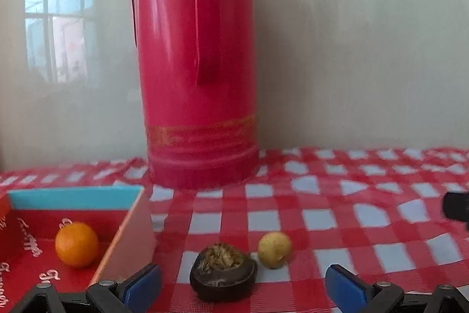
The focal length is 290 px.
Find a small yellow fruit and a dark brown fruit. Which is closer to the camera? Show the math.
Small yellow fruit: at (273, 250), depth ≈ 20.8 cm
Dark brown fruit: at (222, 273), depth ≈ 18.3 cm
Depths: 18.3 < 20.8
Closer: dark brown fruit
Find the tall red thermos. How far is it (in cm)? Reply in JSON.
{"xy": [198, 88], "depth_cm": 27.6}
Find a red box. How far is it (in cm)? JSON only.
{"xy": [126, 241], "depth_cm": 17.0}
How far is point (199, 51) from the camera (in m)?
0.233
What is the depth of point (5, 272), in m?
0.194
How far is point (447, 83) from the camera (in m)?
0.403
